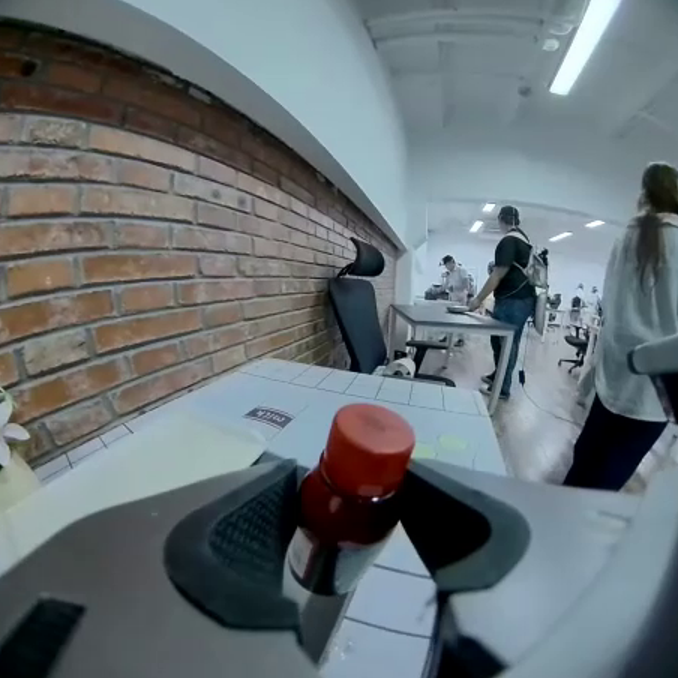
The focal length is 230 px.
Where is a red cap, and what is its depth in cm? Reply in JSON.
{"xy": [369, 447], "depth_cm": 8.1}
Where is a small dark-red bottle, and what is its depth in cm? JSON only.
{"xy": [348, 512], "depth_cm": 8.5}
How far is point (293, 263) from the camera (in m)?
0.781
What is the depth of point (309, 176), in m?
0.776
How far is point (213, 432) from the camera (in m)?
0.227
